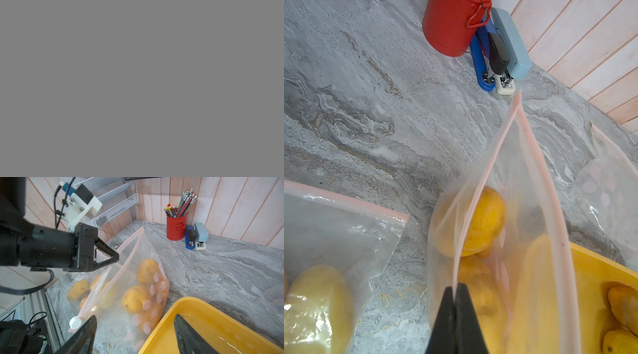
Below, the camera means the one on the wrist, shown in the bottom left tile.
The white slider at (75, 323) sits 4.5 in from the gripper's fingertips.
